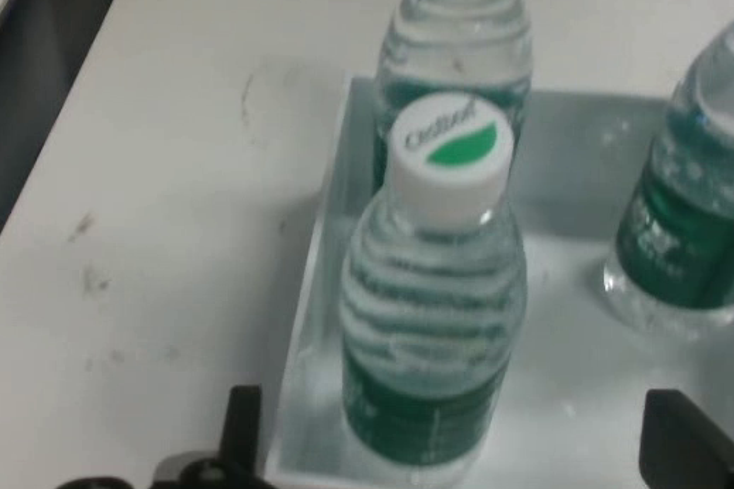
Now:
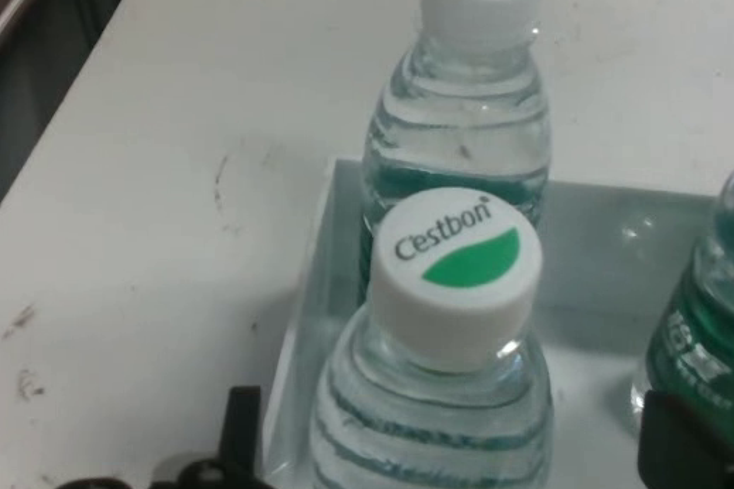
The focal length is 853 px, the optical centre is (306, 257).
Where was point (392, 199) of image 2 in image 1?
[401, 106]
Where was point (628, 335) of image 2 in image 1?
[600, 222]
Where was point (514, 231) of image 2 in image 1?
[493, 123]
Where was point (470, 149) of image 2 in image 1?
[464, 63]
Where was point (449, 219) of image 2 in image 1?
[445, 117]
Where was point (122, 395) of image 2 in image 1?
[172, 285]
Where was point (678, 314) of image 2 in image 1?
[639, 199]
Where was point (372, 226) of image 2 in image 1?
[385, 131]
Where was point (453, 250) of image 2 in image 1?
[447, 140]
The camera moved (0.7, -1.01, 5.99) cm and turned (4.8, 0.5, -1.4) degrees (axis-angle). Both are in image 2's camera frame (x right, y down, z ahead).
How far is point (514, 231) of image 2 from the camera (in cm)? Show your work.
Same point in image 1: (493, 123)
Lens distortion: small
Corrected for the turn = (493, 123) rotated by (-4.8, -0.5, 1.4) degrees = (486, 200)
Parallax in y = 200 - 231 = -31 px
Pixels from centre = 200 - 257 = -57 px
Depth = (focal length * move down - pixels from centre * move ahead) / parallax = (853 * (-1.01) - (-57) * 5.99) / (-31) = (-861.53 - (-341.43)) / (-31) = -520.1 / (-31) = 16.8 cm
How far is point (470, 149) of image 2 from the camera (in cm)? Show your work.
Same point in image 1: (464, 63)
Lens distortion: small
Corrected for the turn = (464, 63) rotated by (-4.8, -0.5, 1.4) degrees = (458, 141)
Parallax in x = 458 - 470 = -12 px
Pixels from centre = 458 - 306 = 152 px
Depth = (focal length * move right - pixels from centre * move ahead) / parallax = (853 * 0.7 - 152 * 5.99) / (-12) = (597.1 - 910.48) / (-12) = -313.38 / (-12) = 26.1 cm
